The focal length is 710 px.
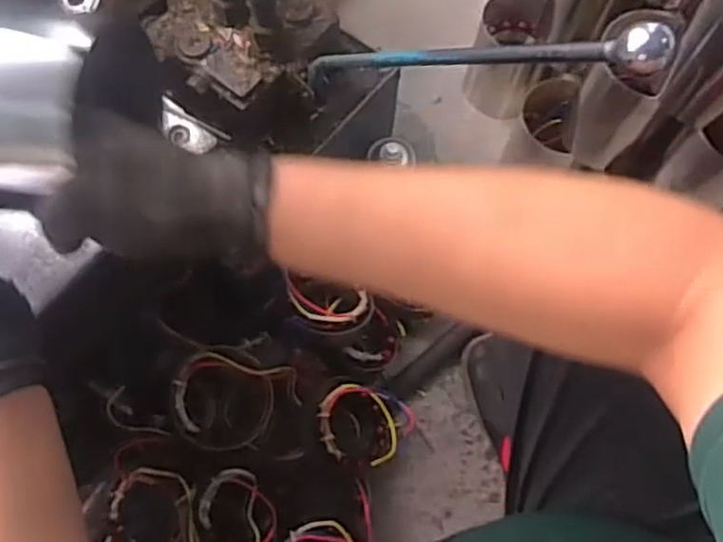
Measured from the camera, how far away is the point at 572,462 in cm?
54.3

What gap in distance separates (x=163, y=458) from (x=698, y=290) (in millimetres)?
697

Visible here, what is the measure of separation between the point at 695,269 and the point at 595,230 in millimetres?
46

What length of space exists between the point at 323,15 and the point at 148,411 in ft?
1.754

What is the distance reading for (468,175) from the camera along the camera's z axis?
34.7 centimetres

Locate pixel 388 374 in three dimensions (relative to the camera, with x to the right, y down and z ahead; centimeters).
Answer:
(3.7, 14.1, 96.9)

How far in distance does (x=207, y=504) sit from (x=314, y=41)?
522 mm

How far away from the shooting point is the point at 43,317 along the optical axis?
818 mm

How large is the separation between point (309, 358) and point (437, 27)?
2.080ft

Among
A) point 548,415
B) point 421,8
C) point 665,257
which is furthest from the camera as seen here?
point 421,8

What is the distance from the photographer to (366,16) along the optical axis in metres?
1.215

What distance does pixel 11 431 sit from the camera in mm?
415

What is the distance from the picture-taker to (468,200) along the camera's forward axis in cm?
35.1

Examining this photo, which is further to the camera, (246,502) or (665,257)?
(246,502)

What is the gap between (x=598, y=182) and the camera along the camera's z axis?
1.109ft

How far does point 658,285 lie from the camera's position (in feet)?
1.091

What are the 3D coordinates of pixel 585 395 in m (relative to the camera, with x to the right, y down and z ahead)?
(0.162, 0.090, 0.523)

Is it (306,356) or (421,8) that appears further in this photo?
(421,8)

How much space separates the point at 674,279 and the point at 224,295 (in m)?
0.661

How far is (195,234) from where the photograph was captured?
14.28 inches

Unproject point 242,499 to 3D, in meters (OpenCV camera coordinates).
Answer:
(-0.138, 0.265, 0.817)

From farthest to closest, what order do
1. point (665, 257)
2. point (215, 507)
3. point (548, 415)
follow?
point (215, 507)
point (548, 415)
point (665, 257)

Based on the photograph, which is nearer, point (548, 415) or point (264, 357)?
point (548, 415)
